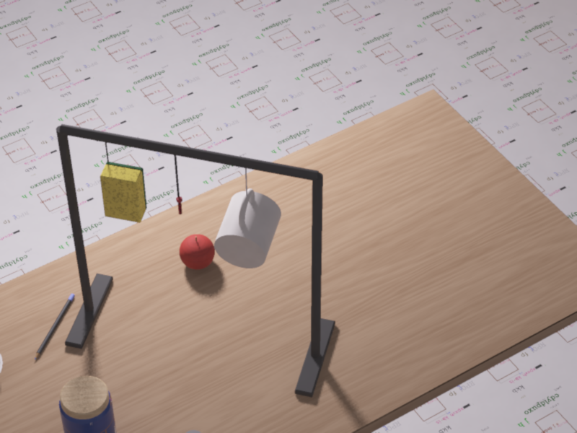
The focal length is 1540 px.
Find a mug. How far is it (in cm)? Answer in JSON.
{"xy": [247, 229], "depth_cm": 233.0}
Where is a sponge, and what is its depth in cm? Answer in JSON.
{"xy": [123, 192], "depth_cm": 234.0}
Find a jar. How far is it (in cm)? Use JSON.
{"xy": [86, 406], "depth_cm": 232.6}
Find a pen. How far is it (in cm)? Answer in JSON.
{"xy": [55, 325], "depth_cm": 261.2}
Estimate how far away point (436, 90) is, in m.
4.077
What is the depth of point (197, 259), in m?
2.668
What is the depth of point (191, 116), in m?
4.013
